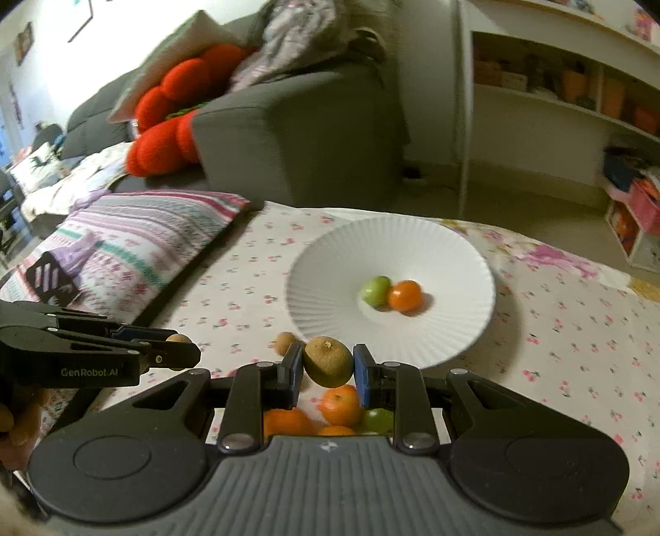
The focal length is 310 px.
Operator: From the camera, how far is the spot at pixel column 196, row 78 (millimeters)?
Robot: 567 mm
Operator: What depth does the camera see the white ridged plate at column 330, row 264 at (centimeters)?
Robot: 35.4 cm
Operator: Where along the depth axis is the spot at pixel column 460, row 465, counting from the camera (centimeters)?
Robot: 4.6 cm
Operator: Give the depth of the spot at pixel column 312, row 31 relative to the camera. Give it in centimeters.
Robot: 47.9 cm
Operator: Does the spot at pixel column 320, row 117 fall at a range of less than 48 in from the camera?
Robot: Yes
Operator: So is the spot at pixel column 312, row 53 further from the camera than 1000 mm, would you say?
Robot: No
